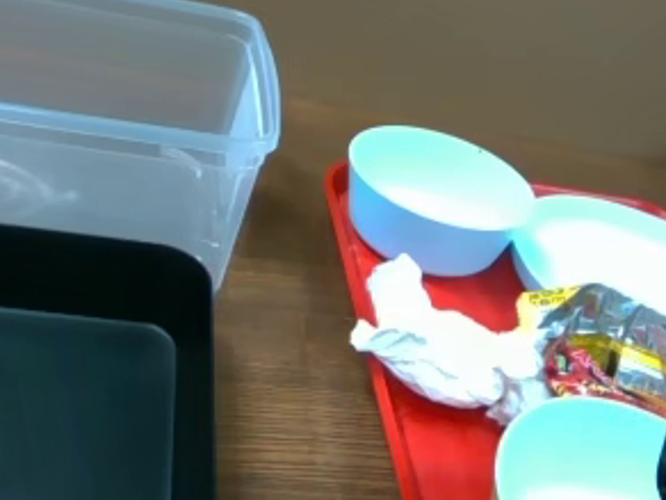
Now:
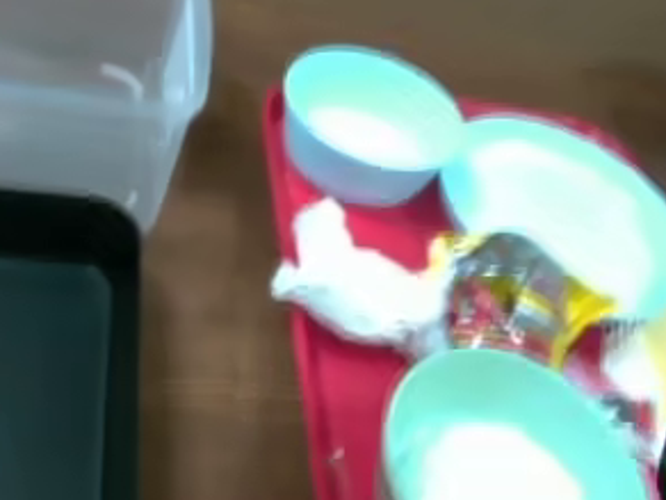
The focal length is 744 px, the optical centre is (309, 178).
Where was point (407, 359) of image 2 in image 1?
[503, 421]
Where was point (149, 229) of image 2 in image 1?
[218, 287]
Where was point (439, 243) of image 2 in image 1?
[523, 300]
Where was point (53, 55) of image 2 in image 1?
hidden
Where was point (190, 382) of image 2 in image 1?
[264, 445]
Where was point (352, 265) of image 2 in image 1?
[434, 321]
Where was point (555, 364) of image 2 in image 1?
out of view
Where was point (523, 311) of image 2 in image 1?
[627, 369]
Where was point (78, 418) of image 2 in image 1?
[143, 478]
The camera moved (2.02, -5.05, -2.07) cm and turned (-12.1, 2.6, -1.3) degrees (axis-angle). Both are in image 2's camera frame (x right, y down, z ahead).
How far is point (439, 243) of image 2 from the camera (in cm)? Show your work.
In image 1: (523, 300)
Lens distortion: small
Without the rotation = (523, 300) rotated by (12.1, -2.6, 1.3) degrees = (483, 146)
Disparity in y = 146 - 243 = -97 px
Pixels from centre = 146 - 178 = -32 px
Depth = (focal length · move down - pixels from centre · move ahead) / disparity = (744 · (-5.05) - (-32) · (-2.07)) / (-97) = (-3757.2 - 66.24) / (-97) = -3823.44 / (-97) = 39.4 cm
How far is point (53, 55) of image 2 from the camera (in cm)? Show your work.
In image 1: hidden, so can't triangulate
Depth ≈ 47.2 cm
